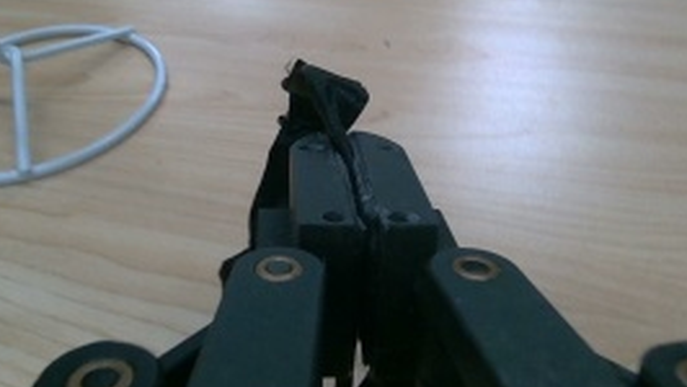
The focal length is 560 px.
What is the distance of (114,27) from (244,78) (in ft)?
0.350

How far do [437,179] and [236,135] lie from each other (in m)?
0.095

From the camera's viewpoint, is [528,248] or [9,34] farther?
[9,34]

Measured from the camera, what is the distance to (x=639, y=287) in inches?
8.17

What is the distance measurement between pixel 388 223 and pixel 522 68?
0.248m

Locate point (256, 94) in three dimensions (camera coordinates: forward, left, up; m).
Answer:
(0.286, 0.045, 0.052)

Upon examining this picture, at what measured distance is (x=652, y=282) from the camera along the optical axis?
0.209m

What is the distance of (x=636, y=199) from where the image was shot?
23.6cm

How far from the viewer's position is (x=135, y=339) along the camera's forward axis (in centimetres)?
19.0

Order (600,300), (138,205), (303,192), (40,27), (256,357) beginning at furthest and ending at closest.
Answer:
(40,27) > (138,205) > (600,300) > (303,192) > (256,357)

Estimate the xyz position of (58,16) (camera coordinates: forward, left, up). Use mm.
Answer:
(346, 187, 116)

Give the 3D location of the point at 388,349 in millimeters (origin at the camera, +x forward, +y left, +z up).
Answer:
(84, -6, -23)

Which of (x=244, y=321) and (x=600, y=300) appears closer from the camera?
(x=244, y=321)

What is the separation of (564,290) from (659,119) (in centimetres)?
11.8

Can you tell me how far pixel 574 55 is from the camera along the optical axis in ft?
1.017

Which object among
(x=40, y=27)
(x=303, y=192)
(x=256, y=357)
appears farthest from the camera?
(x=40, y=27)

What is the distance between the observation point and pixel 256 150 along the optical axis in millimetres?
255

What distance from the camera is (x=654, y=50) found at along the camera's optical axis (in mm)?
313

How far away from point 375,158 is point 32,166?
0.199 metres

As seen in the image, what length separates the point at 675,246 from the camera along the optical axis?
0.220 meters

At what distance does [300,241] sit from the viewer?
0.268ft

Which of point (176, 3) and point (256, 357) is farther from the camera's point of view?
point (176, 3)

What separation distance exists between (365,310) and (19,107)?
23.1cm
